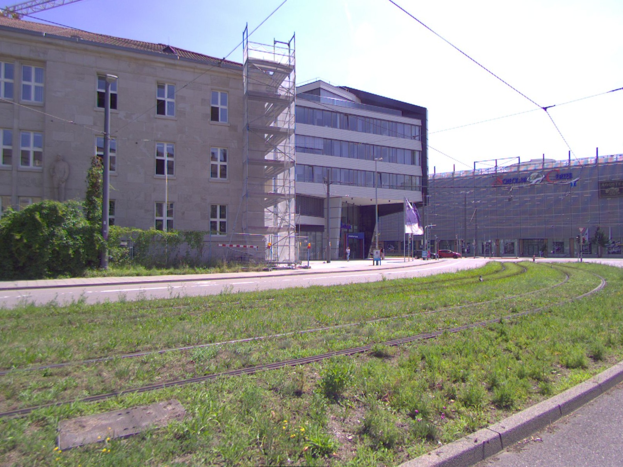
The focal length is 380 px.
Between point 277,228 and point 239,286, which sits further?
point 277,228

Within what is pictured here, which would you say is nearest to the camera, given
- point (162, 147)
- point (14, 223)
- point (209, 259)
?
point (14, 223)

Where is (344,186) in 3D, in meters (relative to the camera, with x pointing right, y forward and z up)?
(4.41, 52.44, 6.14)

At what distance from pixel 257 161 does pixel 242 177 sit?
54.4 inches

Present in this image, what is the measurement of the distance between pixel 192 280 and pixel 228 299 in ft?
21.6

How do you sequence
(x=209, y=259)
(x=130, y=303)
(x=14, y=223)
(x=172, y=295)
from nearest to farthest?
(x=130, y=303) → (x=172, y=295) → (x=14, y=223) → (x=209, y=259)

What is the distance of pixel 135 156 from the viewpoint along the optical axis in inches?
866

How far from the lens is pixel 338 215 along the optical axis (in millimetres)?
52952

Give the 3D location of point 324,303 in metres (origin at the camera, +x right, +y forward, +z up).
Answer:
(0.29, 9.34, -1.63)

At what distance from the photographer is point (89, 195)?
18.0 meters

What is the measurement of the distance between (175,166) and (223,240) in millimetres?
5191

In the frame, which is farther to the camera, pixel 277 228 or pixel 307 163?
pixel 307 163

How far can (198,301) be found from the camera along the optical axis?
9694 millimetres

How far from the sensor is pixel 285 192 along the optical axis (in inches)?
945

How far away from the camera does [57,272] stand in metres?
15.5

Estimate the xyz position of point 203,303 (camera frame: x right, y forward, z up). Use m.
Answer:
(-2.64, 9.15, -1.64)

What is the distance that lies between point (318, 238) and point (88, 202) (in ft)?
124

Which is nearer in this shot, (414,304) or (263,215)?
(414,304)

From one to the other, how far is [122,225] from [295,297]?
1572 cm

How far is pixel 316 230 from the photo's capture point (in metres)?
53.8

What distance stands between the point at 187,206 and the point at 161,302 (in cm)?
1483

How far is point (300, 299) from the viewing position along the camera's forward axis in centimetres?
1006

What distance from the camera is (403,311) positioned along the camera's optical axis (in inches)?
340
